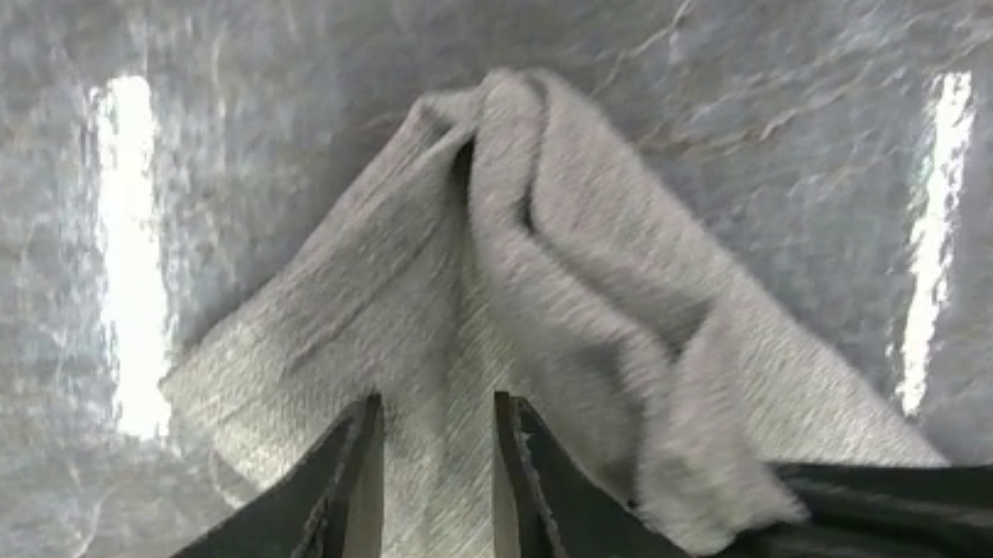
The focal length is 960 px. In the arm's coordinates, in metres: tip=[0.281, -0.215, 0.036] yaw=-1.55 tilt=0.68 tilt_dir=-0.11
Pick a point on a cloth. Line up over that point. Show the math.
Cloth: at (507, 253)
Going straight down, the gripper lands at: (428, 398)
Error right in the image: about 0.010 m
Error up in the image: about 0.029 m
Image right, in the arm's axes = (cos(yaw), sin(yaw)) = (cos(-1.55), sin(-1.55)) = (0.021, -1.000)
Image up, in the arm's axes = (-sin(yaw), cos(yaw)) = (1.000, 0.021)
Move = error right * image right + error up * image up = 0.010 * (0.021, -1.000) + 0.029 * (1.000, 0.021) = (0.029, -0.009) m
Target = tip + move = (0.281, -0.215) + (0.029, -0.009) = (0.310, -0.224) m
Distance to move = sqrt(0.029^2 + (-0.009)^2) = 0.030 m
Lined up before moving (within 0.02 m)? 0.030 >= 0.02, so no
